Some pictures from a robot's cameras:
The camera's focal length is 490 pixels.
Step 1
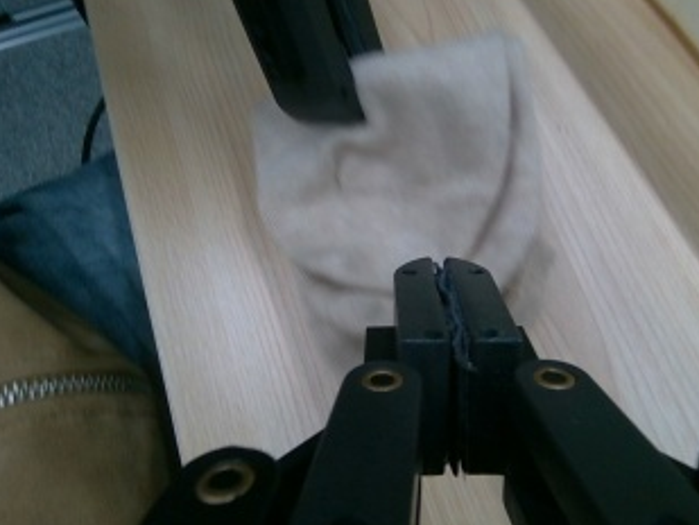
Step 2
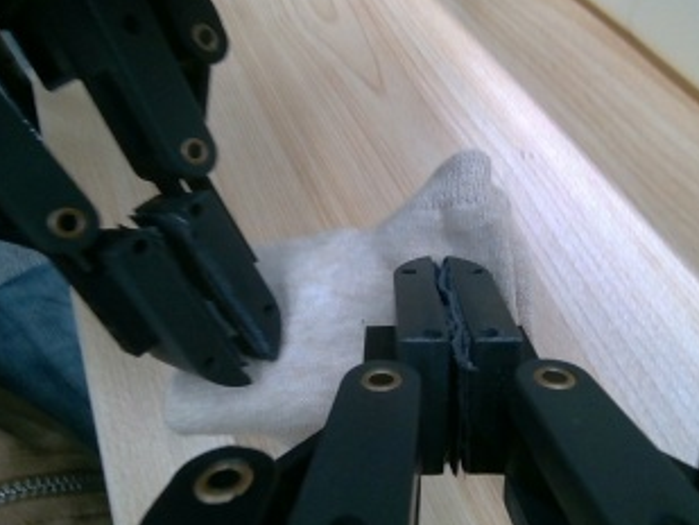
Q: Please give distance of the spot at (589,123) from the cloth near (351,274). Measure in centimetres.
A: Close to 11 centimeters.
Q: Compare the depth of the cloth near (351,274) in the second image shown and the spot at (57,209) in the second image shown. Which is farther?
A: It would be the cloth near (351,274) in the second image shown.
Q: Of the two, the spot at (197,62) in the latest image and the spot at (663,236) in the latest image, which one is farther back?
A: The spot at (663,236) in the latest image is the more distant one.
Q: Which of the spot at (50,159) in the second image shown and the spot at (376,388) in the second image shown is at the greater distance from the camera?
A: The farther one is the spot at (50,159) in the second image shown.
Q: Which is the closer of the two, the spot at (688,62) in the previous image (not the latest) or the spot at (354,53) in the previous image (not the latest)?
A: The spot at (354,53) in the previous image (not the latest), it seems.
